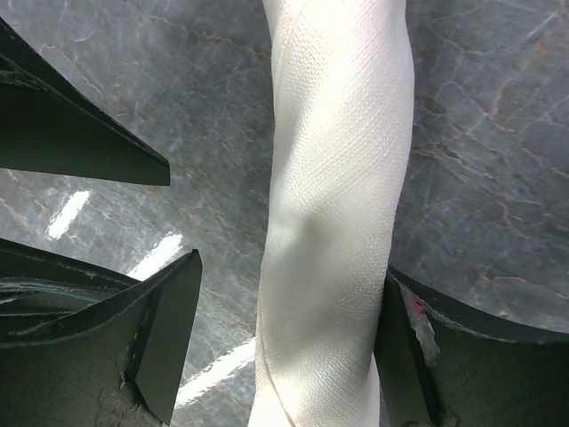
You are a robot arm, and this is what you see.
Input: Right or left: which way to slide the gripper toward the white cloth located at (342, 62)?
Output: right
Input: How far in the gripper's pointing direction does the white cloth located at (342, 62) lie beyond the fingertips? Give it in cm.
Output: 1.5
